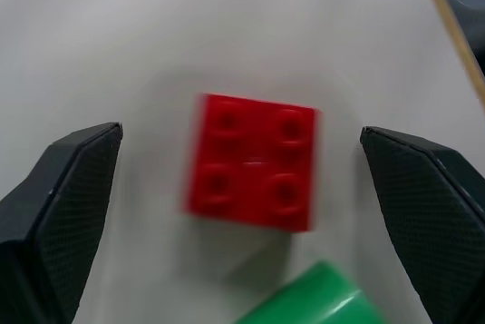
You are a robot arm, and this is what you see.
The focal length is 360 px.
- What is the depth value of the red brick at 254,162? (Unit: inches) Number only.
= 3.6
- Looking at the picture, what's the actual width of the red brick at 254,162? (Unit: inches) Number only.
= 1.2
